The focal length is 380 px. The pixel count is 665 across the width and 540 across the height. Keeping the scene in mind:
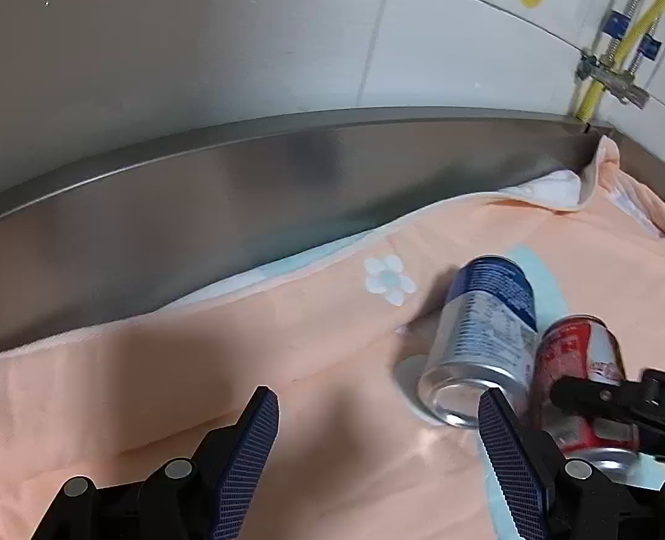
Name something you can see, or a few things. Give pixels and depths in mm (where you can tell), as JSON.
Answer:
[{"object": "peach towel", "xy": [161, 366], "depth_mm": 191}, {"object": "red cola can", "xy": [583, 355], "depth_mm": 187}, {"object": "steel upstand", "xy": [254, 196], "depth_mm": 227}, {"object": "yellow hose", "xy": [656, 8]}]

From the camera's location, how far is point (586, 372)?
177 millimetres

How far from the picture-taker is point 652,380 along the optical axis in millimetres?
120

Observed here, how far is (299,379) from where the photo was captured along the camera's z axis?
0.727ft

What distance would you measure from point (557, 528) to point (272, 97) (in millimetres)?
243

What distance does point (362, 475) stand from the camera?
18.4cm

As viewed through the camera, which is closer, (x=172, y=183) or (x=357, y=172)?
(x=172, y=183)

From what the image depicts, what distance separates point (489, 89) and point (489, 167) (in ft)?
0.30

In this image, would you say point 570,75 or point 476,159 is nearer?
point 476,159

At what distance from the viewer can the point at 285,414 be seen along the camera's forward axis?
20.5 centimetres

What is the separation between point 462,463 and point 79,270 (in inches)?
9.74

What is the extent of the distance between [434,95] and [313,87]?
0.406 ft

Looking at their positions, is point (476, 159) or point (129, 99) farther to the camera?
point (476, 159)

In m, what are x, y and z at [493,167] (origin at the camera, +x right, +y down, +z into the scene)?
(0.176, -0.118, 0.384)

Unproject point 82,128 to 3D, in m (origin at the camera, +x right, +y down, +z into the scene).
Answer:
(-0.132, -0.075, 0.155)

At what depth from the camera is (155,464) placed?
169 mm

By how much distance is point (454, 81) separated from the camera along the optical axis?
0.969 feet

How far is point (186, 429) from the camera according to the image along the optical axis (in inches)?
7.34
